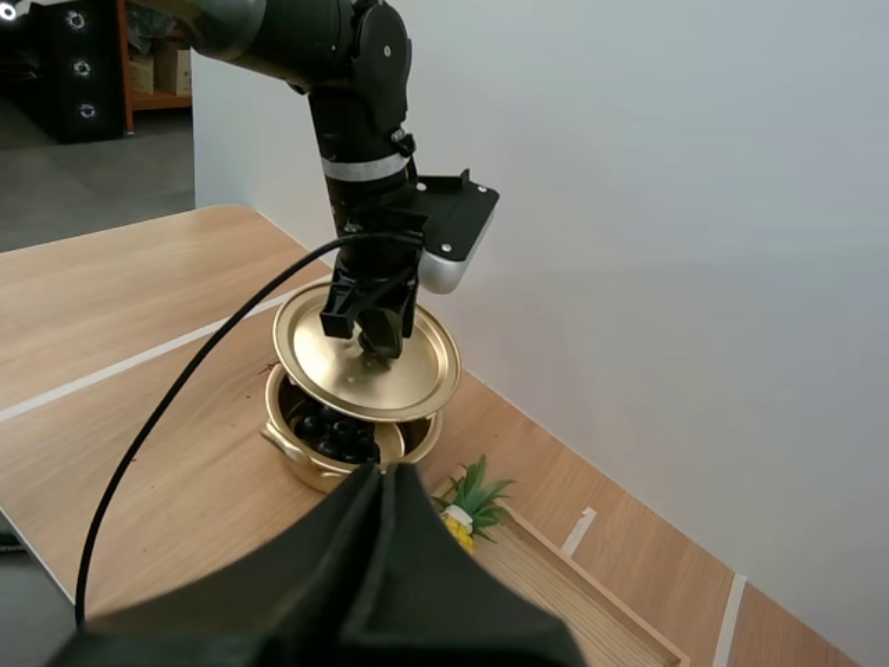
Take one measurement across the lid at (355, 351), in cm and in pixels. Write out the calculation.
True size ≈ 16.8 cm
Opposite edges: (272, 326), (458, 383)
Apparent size = √((458 − 272)² + (383 − 326)²) = 195 px
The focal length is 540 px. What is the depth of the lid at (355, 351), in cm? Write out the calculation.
Depth = focal length × true size / apparent size = 540 × 16.8 / 195 = 46.5 cm
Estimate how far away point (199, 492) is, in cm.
46.4
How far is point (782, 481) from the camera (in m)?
0.508
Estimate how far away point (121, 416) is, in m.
0.495
